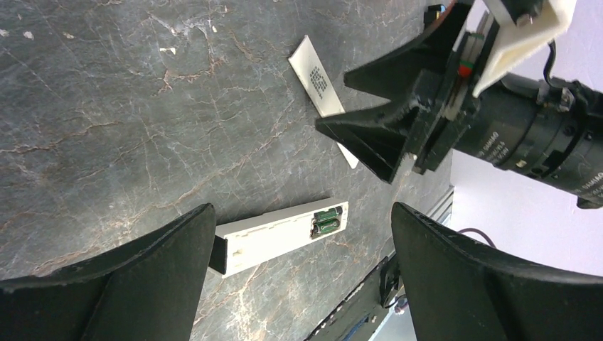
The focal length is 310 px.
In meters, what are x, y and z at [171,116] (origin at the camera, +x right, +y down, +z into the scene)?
(-0.077, -0.031, 0.174)

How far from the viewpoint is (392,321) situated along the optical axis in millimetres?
543

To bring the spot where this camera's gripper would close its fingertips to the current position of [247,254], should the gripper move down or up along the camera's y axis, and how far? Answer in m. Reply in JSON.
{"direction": "down", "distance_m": 0.038}

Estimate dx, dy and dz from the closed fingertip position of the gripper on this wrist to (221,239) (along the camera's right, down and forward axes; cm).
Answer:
(-5.1, 2.4, 4.4)

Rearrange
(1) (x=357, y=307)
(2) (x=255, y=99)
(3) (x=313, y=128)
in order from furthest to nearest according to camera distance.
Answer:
(1) (x=357, y=307)
(3) (x=313, y=128)
(2) (x=255, y=99)

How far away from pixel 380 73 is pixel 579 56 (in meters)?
0.550

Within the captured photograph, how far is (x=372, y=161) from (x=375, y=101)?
13.9 centimetres

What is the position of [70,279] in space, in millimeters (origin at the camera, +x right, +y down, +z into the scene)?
(-49, 22, 63)

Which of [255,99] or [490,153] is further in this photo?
[255,99]

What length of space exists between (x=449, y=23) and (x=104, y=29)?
19.5cm

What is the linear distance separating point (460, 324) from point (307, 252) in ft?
0.748

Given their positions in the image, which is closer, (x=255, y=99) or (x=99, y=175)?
(x=99, y=175)

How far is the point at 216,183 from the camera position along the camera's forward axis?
0.206m

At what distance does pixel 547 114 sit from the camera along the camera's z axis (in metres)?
0.170

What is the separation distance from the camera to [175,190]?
0.604 feet

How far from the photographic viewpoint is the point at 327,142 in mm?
300

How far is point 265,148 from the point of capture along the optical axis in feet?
0.775

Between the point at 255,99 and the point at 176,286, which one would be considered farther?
the point at 255,99

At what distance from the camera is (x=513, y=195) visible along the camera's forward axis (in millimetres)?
685

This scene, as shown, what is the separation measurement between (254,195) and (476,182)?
0.662 m

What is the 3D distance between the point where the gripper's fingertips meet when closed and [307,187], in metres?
0.136

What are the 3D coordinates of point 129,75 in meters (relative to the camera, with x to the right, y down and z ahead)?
(-0.089, -0.048, 0.153)

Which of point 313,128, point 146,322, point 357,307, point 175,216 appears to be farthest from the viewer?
point 357,307

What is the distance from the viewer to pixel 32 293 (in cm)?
4.9

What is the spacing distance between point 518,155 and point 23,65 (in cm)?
25.1

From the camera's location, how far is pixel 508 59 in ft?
0.464

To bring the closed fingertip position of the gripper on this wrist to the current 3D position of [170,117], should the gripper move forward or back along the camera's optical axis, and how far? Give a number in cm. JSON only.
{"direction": "forward", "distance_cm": 2.4}
